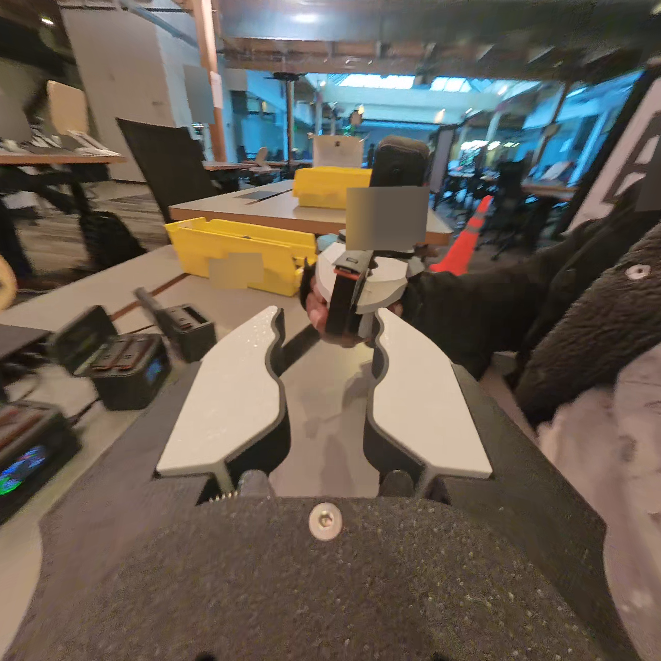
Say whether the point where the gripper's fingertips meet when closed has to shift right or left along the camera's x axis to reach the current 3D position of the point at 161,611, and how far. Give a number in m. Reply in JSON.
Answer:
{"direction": "left", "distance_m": 0.023}

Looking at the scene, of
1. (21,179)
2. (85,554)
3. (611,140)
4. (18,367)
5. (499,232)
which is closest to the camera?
(85,554)

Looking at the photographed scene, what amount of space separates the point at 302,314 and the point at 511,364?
0.334 metres

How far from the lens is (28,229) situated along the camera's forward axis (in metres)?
3.113

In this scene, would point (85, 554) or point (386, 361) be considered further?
point (386, 361)

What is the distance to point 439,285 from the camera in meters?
0.357

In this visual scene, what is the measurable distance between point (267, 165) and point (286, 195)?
410.3cm

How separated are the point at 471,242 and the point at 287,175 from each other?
3.702 metres

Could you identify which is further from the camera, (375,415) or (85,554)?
(375,415)

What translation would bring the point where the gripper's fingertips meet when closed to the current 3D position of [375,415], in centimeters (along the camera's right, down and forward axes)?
(1.3, 3.2, -6.9)

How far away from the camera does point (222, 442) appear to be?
2.60 inches

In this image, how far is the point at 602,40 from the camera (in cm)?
364.0

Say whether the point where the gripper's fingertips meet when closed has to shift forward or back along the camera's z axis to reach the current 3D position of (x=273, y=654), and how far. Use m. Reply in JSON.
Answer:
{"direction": "back", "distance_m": 0.107}

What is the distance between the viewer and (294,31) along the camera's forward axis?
3.988m

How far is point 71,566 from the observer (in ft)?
0.151

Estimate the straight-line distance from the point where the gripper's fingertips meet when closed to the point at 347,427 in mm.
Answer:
186

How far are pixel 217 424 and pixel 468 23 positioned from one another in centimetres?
572.1

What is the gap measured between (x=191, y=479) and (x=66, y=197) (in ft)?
10.022

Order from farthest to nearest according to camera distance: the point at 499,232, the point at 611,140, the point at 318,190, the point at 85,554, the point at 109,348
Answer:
the point at 499,232, the point at 318,190, the point at 611,140, the point at 109,348, the point at 85,554

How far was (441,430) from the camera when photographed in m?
0.070

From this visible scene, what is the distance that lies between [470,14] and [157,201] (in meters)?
4.988

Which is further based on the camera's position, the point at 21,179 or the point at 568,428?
the point at 21,179

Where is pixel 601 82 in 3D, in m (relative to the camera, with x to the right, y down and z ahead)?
(4.410, -4.046, 4.517)

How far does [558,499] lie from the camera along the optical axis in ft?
0.187

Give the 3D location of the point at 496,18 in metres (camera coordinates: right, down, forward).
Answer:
(2.144, -4.023, 3.579)

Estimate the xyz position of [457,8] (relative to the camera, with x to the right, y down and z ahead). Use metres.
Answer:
(1.627, -4.126, 3.556)

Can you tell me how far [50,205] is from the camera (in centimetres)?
397.0
